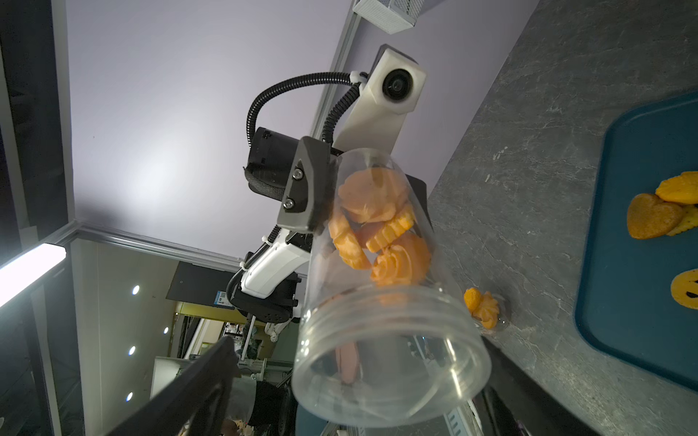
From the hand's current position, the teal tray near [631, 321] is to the right.
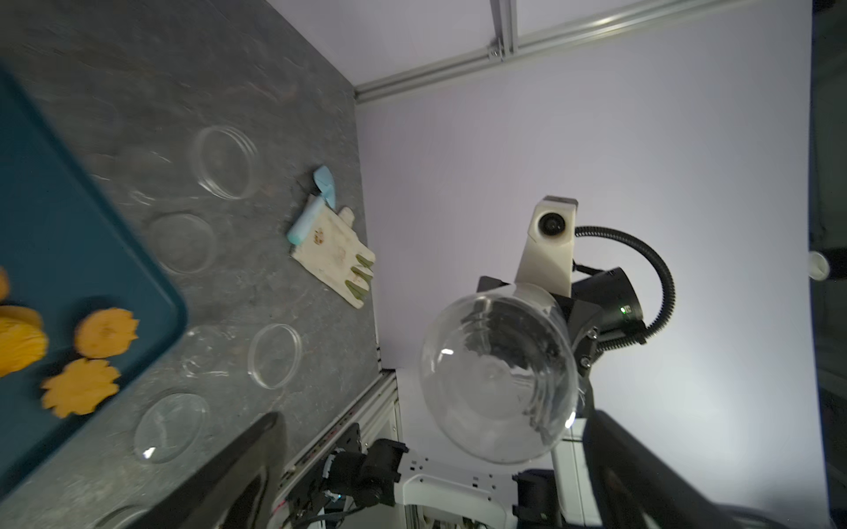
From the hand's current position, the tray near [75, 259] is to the left.
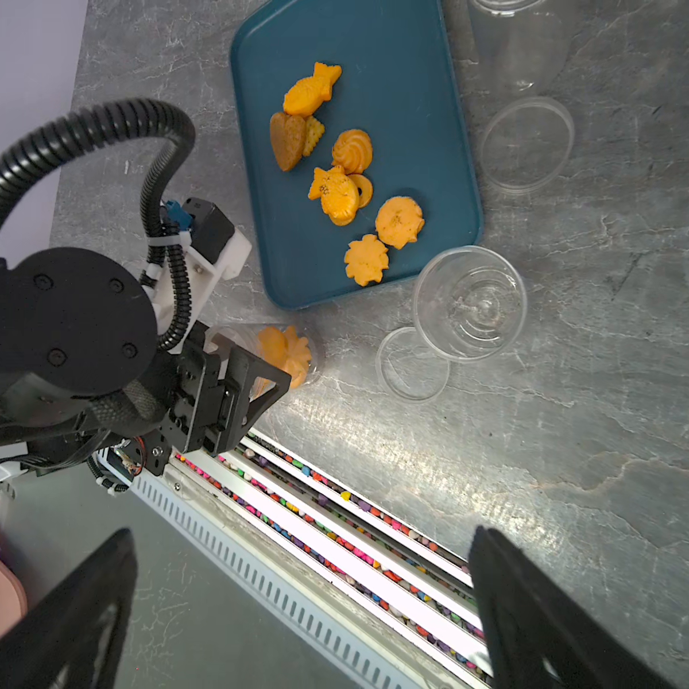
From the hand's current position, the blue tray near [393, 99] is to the right.
